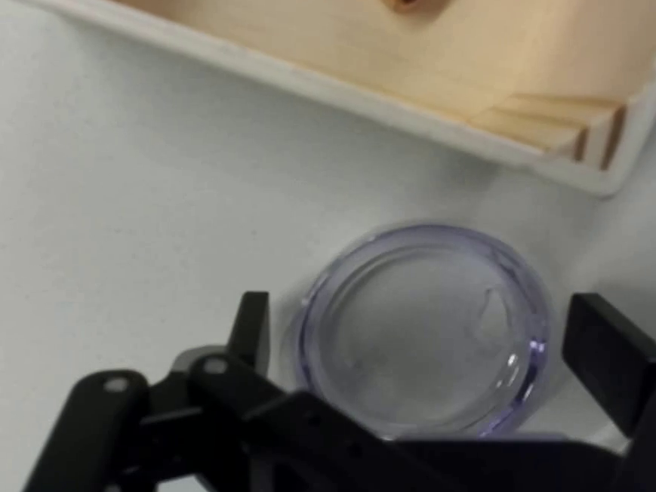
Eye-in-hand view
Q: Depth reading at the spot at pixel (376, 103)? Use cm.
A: 9.9
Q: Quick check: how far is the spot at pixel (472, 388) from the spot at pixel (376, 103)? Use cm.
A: 11.8
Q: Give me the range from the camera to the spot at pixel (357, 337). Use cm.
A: 17.7
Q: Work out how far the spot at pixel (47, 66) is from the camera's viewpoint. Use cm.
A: 15.0
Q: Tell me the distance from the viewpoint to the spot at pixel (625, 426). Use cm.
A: 13.4
